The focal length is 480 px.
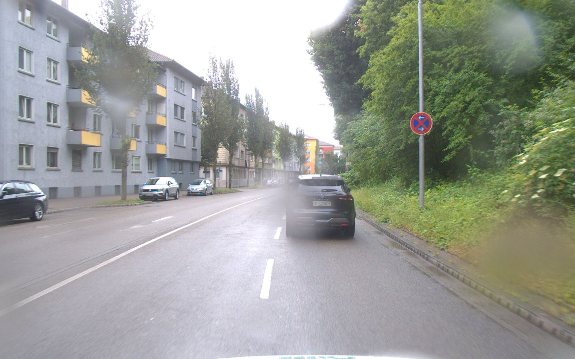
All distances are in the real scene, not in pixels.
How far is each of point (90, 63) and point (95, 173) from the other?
34.7 feet

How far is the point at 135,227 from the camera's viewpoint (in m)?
14.7

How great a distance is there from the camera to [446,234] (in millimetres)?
10293

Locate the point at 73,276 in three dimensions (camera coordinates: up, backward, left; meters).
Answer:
(-1.47, -7.48, 3.39)

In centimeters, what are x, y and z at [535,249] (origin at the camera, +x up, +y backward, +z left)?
(-106, -730, -367)

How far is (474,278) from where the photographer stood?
7199 millimetres

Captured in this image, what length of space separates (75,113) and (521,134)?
3070cm

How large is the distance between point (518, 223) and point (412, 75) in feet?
35.0

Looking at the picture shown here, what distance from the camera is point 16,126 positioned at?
2775cm

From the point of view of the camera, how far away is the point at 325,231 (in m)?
11.7

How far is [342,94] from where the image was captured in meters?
43.9

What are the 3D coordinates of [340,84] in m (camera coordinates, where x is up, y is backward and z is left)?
(7.97, -43.70, -4.33)

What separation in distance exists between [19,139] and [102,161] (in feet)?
31.9

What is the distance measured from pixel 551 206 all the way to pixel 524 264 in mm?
2252

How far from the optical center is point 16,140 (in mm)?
27674

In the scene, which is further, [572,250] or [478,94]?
[478,94]

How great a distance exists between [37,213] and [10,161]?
11.7 meters

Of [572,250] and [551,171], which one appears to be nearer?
[572,250]

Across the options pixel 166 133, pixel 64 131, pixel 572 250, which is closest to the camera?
pixel 572 250

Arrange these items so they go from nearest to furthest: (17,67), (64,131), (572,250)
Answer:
1. (572,250)
2. (17,67)
3. (64,131)

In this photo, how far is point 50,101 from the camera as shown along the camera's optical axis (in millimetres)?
30882

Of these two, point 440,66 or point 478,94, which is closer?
point 478,94

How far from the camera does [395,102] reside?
62.9ft
